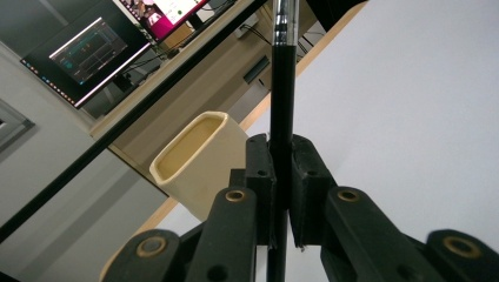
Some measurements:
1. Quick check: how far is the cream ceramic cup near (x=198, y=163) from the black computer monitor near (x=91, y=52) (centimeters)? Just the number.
168.7
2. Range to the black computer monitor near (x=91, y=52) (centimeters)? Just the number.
151.3
